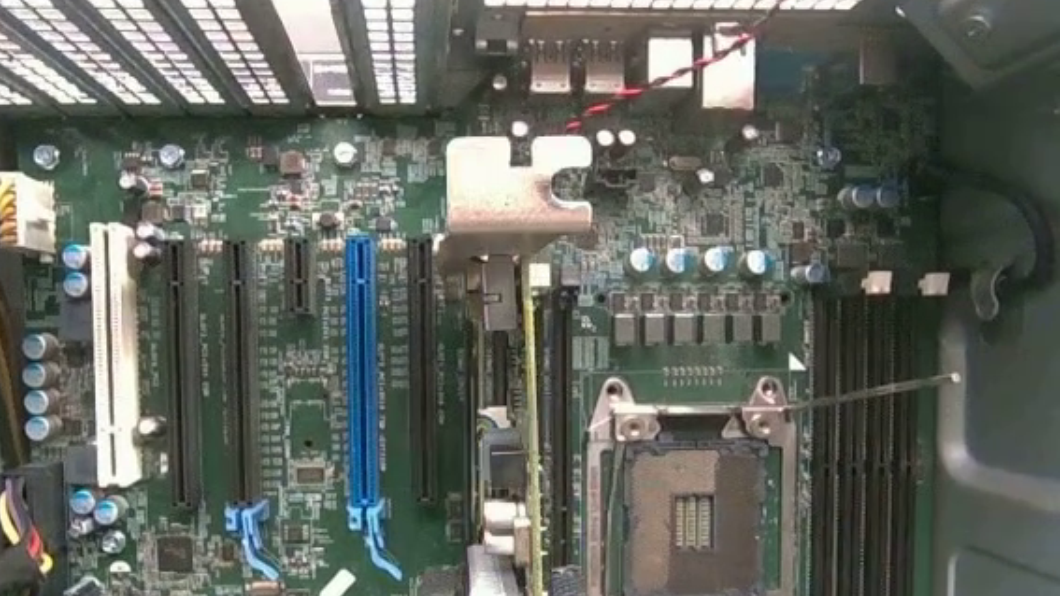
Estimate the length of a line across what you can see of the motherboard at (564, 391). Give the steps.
Physical size ~ 31.6 cm
Edge pixels: (29, 433), (927, 364)
Apparent size = sqrt((927 - 29)**2 + (433 - 364)**2) = 901 px
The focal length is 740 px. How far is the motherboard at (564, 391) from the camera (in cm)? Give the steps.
Distance = focal length * physical size / apparent size = 740 * 31.6 / 901 = 26.0 cm
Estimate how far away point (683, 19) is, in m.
0.223
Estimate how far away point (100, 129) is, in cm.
24.8
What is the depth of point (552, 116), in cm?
25.4
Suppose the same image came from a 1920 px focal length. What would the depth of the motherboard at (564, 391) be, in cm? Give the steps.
Distance = focal length * physical size / apparent size = 1920 * 31.6 / 901 = 67.3 cm
